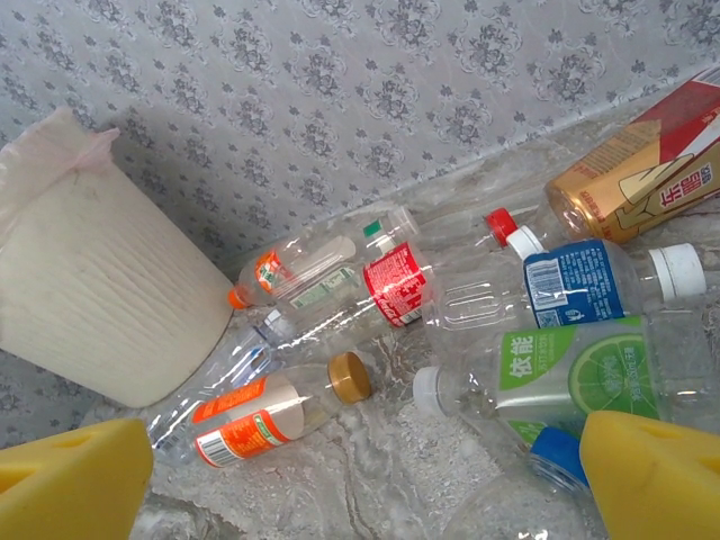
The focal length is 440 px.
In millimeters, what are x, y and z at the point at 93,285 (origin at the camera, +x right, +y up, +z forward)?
(-276, -15, 449)

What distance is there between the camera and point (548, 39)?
1.386 feet

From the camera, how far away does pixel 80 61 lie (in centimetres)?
55.2

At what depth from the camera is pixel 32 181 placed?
1.336 feet

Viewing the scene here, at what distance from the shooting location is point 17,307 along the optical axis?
0.42m

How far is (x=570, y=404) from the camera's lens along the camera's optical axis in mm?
216

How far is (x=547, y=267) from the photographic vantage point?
261 mm

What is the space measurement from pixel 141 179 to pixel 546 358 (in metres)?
0.66

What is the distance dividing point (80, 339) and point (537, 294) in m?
0.46

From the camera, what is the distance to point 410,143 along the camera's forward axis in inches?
21.23

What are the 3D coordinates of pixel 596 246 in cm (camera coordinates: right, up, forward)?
(13.7, 1.4, 25.5)

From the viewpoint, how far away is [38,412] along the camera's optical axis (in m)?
0.66

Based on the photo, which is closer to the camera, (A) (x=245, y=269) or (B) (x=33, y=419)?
(A) (x=245, y=269)

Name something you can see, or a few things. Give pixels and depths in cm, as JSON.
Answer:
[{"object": "blue cap", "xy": [557, 450], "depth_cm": 21.2}, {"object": "carton", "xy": [647, 158], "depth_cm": 27.9}, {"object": "bin", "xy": [90, 293], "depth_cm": 45.0}, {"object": "gold cap", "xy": [350, 378], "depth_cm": 33.7}]

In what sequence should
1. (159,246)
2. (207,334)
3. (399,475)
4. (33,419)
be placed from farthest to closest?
(33,419) > (207,334) > (159,246) > (399,475)

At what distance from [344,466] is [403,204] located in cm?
31.1

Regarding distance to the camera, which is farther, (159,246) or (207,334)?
(207,334)

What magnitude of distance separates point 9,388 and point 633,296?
793 millimetres
